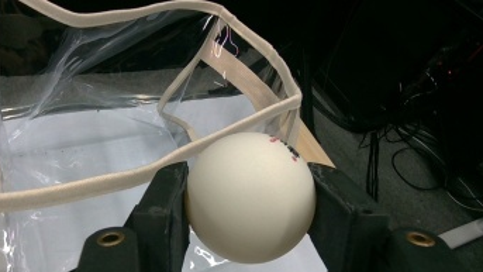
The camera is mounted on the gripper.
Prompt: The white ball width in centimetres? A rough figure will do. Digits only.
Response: 4

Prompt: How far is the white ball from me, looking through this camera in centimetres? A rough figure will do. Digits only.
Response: 8

